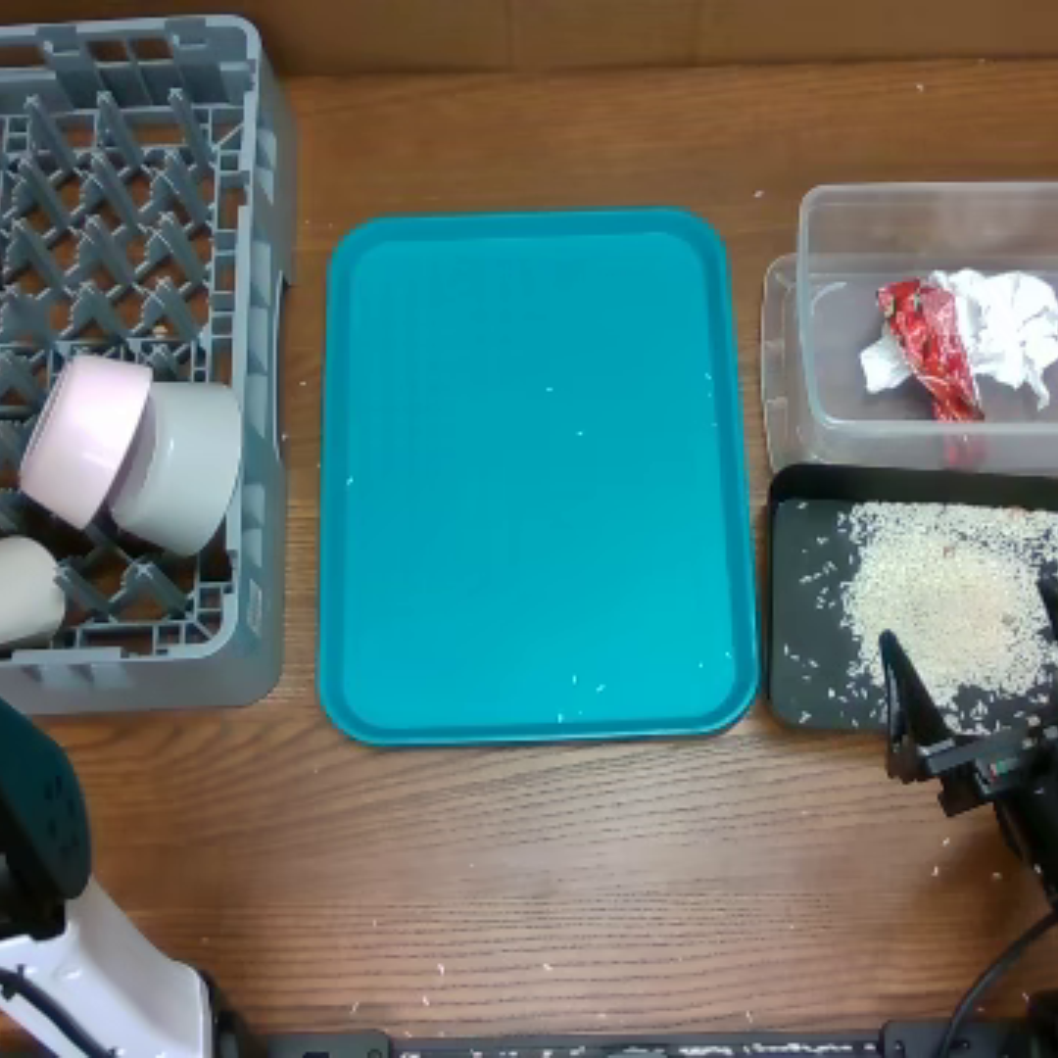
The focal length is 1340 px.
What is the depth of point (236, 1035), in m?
0.70
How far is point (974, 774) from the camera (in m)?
0.67
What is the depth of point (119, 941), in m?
0.61
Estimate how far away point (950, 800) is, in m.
0.71
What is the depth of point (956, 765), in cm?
68.8
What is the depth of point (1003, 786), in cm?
67.7
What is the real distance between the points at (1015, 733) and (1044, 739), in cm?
1.5
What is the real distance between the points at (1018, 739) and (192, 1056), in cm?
44.0
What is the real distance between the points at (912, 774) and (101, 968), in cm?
40.1
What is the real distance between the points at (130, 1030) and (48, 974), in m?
0.08
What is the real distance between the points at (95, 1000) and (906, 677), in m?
0.42
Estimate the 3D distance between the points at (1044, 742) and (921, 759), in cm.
6.3
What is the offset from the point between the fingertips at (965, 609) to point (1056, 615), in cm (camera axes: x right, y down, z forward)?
5.2, 0.4, 0.4
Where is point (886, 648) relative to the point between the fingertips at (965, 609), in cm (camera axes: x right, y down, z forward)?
-4.7, 2.0, -1.3
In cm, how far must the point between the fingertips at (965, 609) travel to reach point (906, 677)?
6.2
